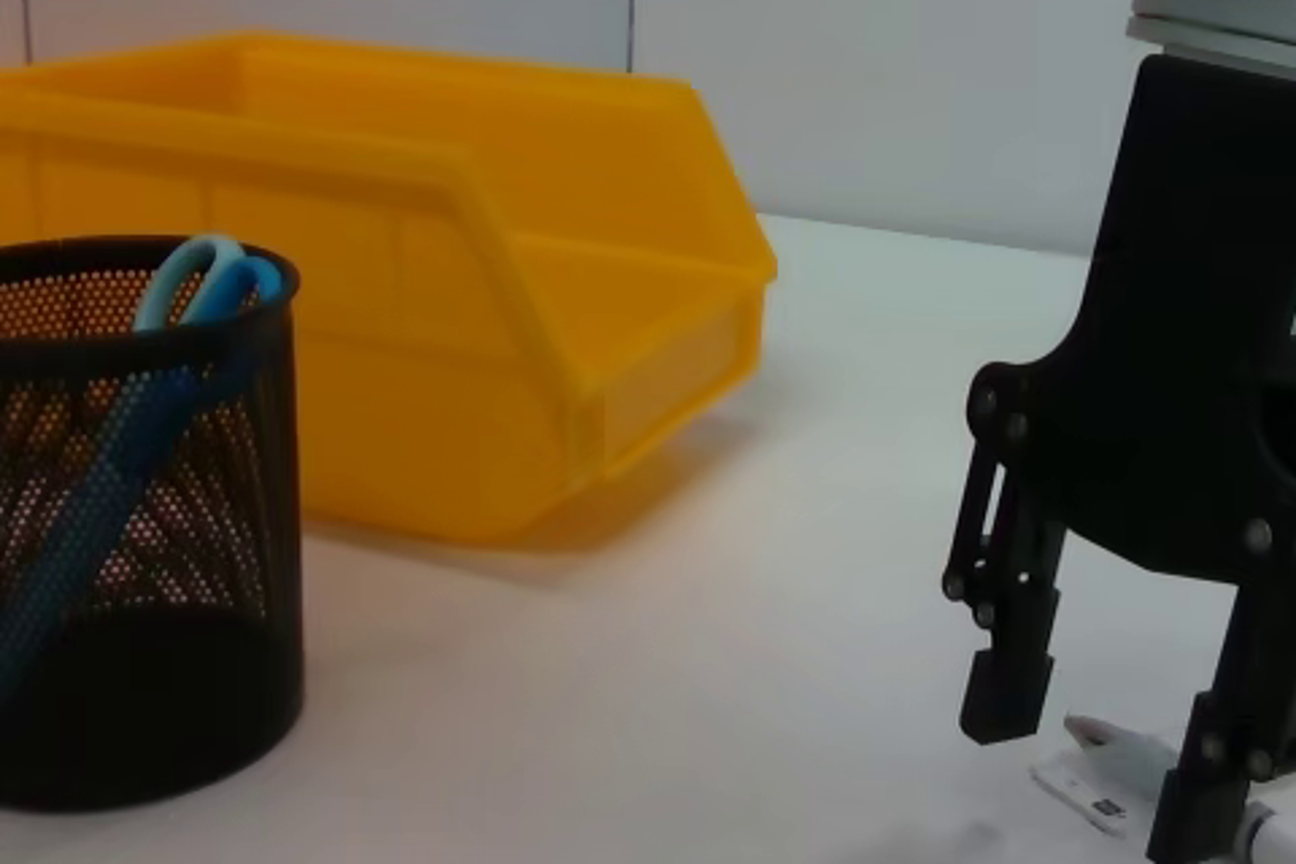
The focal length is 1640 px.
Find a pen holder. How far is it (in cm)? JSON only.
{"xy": [122, 557], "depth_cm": 34.1}
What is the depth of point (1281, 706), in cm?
29.3
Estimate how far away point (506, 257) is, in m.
0.433
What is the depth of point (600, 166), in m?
0.562
